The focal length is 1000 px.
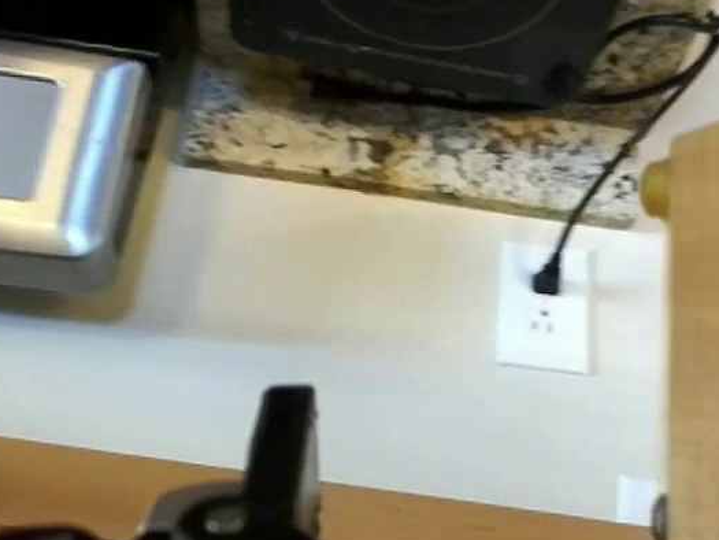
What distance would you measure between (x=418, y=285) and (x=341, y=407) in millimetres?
134

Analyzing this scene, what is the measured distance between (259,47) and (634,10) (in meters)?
0.310

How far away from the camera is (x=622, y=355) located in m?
0.847

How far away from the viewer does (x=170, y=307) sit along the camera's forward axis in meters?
0.856

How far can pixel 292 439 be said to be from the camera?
13.6 cm

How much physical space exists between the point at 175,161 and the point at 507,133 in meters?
0.306

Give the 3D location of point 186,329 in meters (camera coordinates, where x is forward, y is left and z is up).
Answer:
(0.847, 0.144, -0.051)

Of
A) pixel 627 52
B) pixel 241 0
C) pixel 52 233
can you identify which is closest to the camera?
pixel 52 233

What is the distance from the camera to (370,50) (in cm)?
83.0

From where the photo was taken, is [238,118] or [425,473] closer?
[425,473]

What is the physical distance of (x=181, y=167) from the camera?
0.928 meters

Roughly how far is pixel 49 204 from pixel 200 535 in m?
0.662

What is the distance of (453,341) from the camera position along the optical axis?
84.9cm

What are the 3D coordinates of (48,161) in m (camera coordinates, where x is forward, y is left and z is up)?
(0.758, 0.228, 0.079)

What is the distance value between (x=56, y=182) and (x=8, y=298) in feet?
0.499

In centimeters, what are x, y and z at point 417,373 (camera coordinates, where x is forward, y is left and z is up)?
(83.3, -4.8, -8.7)

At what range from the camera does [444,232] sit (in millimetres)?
906

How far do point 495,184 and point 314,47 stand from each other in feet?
0.678

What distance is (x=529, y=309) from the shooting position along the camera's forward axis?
86.7 cm

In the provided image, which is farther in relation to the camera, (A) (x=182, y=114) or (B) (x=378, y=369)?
(A) (x=182, y=114)

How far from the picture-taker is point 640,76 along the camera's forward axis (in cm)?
89.8

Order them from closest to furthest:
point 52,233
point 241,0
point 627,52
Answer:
point 52,233, point 241,0, point 627,52
